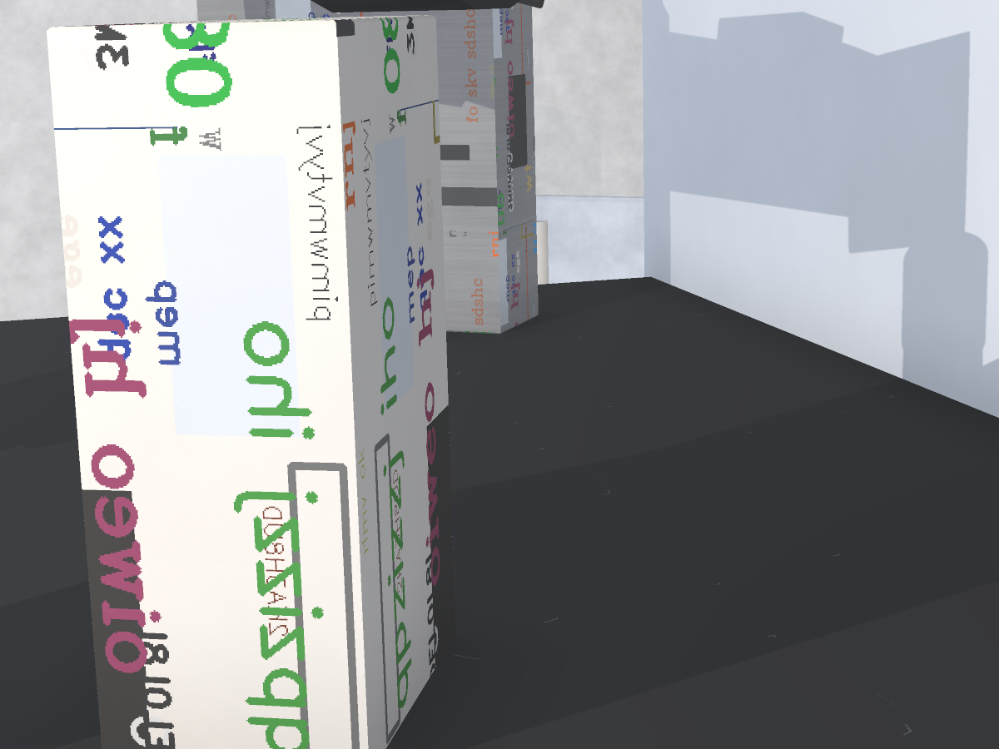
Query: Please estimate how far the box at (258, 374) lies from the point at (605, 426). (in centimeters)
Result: 35.1
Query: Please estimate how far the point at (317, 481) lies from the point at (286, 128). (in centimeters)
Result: 7.7
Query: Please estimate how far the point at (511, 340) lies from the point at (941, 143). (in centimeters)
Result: 25.5
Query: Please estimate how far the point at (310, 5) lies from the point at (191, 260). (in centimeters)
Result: 57.4
